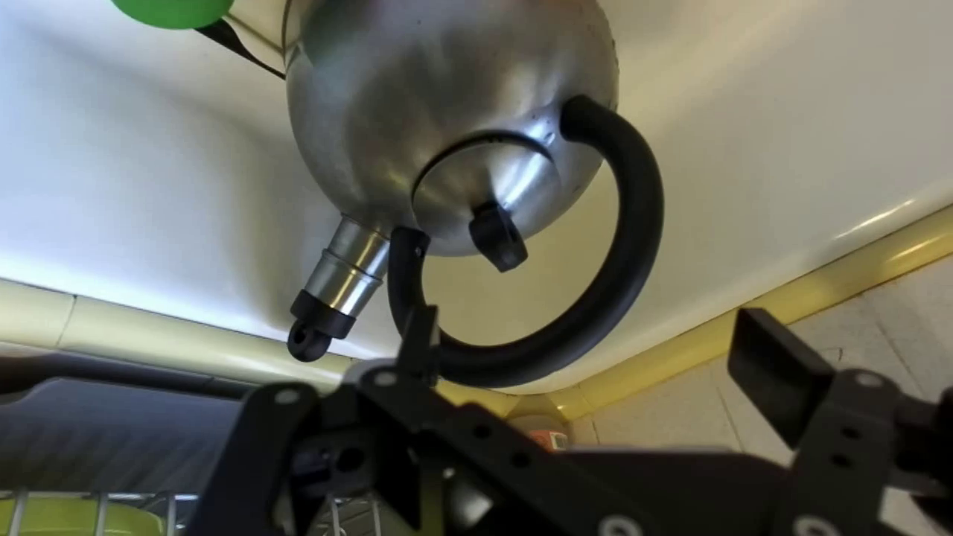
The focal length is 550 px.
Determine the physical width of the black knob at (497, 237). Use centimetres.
2.2 centimetres.
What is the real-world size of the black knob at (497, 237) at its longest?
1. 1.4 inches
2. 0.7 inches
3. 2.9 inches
1
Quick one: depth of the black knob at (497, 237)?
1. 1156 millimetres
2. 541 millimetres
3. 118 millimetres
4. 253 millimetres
4
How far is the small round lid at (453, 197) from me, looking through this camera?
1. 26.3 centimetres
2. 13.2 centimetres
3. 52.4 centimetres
1
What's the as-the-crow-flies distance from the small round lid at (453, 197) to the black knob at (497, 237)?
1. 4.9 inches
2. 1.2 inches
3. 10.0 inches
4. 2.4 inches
2
